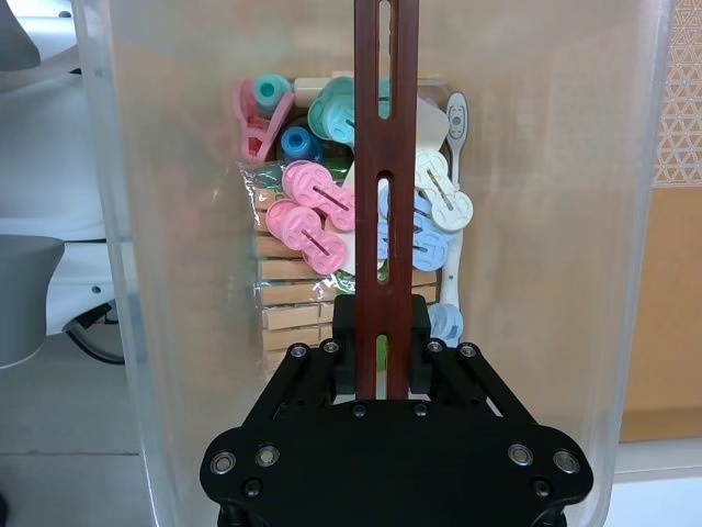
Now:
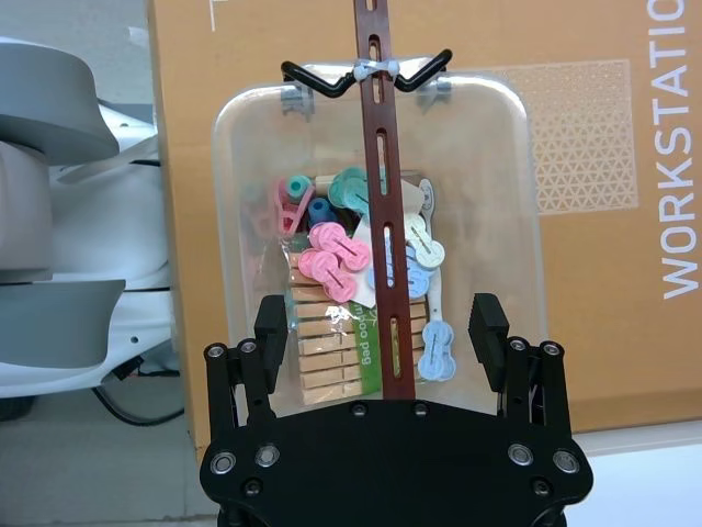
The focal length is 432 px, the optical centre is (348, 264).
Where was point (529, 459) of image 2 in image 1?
on the gripper
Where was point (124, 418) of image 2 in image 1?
[98, 357]
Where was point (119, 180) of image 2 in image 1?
[54, 96]
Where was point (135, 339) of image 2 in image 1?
[97, 289]
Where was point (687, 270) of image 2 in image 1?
out of view
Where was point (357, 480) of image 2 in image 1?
on the gripper
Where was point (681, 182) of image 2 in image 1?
out of view
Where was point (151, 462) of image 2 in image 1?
[130, 401]
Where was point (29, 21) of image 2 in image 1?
out of view
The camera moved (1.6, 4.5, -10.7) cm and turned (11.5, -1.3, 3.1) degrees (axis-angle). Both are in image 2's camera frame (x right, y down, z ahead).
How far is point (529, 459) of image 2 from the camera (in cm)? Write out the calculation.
In image 1: it moves with the camera, so can't triangulate
Depth ≈ 10.9 cm
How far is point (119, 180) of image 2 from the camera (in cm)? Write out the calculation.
In image 1: (54, 96)
Lens distortion: small
With the camera's turn undone = (54, 96) rotated by (-11.5, 1.3, -3.1) degrees = (77, 206)
Disparity in x = 77 − 119 = -42 px
Pixels from centre = 77 − 348 = -271 px
Depth = (focal length × move right − pixels from centre × move ahead) / disparity = (432 × 1.6 − (-271) × (-10.7)) / (-42) = (691.2 − 2899.7) / (-42) = -2208.5 / (-42) = 52.6 cm
